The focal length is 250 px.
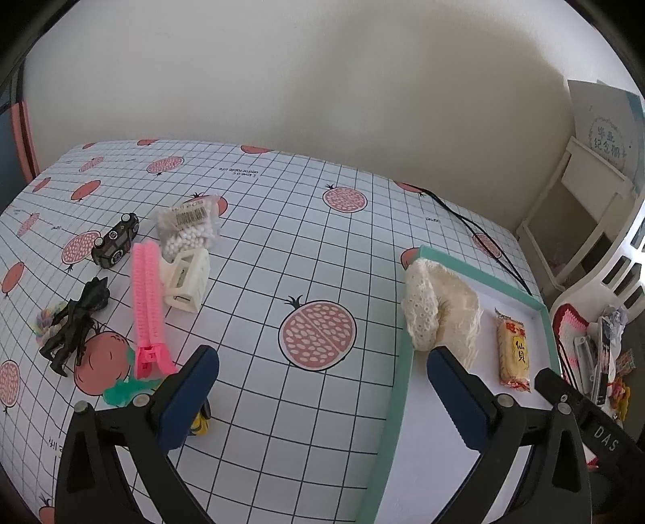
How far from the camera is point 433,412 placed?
171 millimetres

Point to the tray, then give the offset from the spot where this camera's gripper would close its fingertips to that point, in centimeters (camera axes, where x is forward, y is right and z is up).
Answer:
(397, 387), offset (4.4, 6.0, -5.1)

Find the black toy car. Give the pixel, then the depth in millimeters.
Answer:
(115,241), 193 millimeters

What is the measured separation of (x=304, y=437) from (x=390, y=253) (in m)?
0.220

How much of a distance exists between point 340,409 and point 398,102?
501 millimetres

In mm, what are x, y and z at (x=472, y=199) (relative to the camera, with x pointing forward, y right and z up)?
(480, 353, 182)

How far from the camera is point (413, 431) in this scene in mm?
160

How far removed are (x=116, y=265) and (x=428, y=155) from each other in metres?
0.563

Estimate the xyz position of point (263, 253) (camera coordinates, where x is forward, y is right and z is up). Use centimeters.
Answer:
(25.3, -6.1, 2.5)

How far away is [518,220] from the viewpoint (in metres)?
0.473

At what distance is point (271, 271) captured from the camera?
240mm

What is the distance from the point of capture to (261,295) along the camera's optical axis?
220 mm

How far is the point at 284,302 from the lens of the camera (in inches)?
8.69

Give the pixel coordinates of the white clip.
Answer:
(186, 279)

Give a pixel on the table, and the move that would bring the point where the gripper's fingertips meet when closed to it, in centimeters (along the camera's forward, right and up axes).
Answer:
[281,225], offset (15.4, -4.6, 9.6)

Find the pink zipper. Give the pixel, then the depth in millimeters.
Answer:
[147, 302], 150 millimeters

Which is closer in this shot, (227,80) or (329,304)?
(329,304)

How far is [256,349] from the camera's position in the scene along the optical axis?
0.188 meters

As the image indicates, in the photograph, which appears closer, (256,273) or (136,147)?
(256,273)

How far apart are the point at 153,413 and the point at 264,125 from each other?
21.55 inches

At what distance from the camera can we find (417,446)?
0.151 metres

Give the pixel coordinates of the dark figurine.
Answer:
(74, 322)
